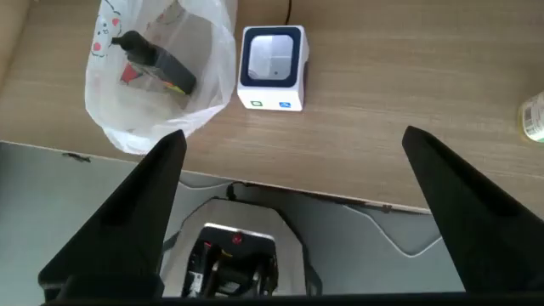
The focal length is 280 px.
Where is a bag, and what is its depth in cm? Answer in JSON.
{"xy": [157, 76], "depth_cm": 43.4}
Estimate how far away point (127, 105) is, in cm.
42.8
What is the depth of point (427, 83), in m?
0.40
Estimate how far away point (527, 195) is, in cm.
34.4
